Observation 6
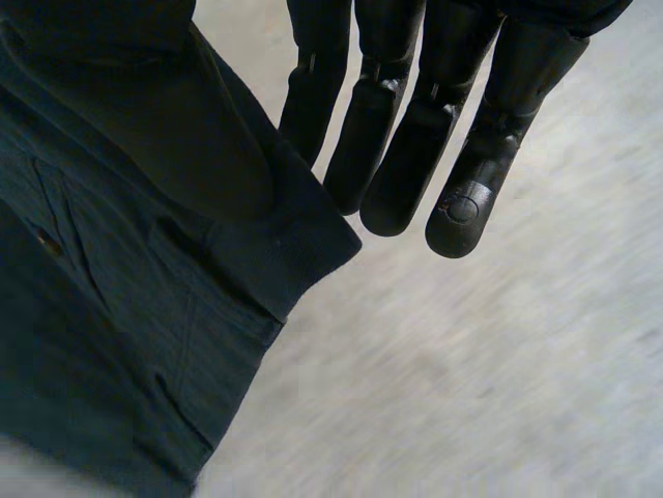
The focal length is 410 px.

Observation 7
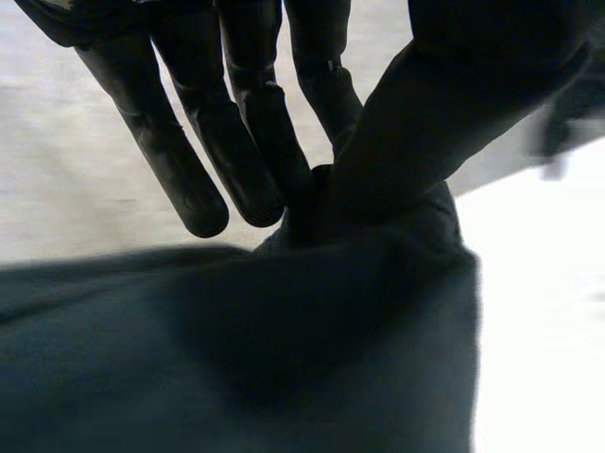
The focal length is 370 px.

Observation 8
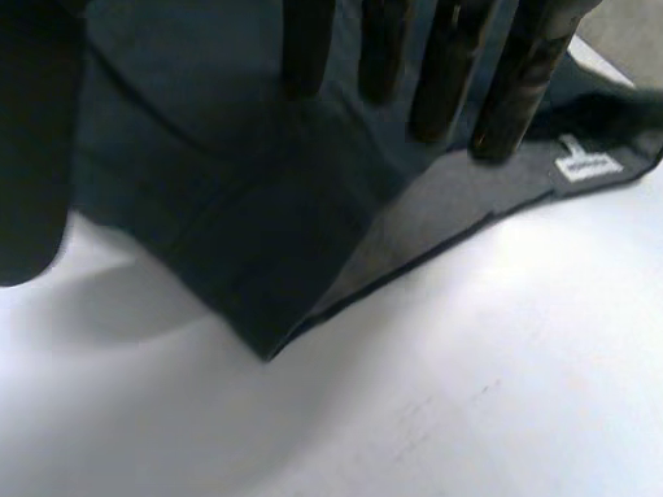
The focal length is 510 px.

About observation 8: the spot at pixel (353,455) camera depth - 14.7 centimetres
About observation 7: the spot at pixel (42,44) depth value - 60.2 centimetres
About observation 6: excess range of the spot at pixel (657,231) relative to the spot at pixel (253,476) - 10.1 centimetres
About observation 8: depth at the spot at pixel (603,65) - 57.9 centimetres
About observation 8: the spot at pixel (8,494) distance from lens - 11.1 centimetres
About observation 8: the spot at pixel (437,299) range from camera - 19.9 centimetres
